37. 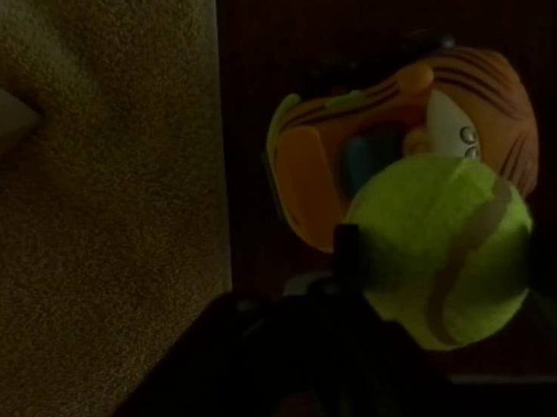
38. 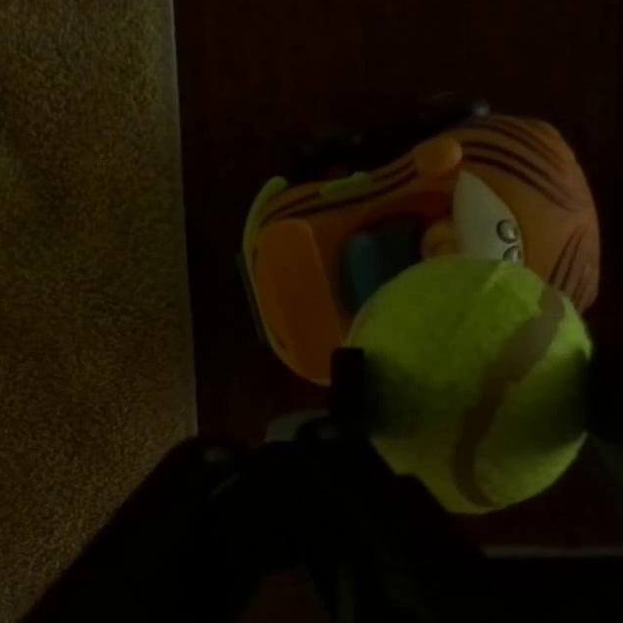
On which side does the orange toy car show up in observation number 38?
right
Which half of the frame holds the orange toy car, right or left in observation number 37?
right
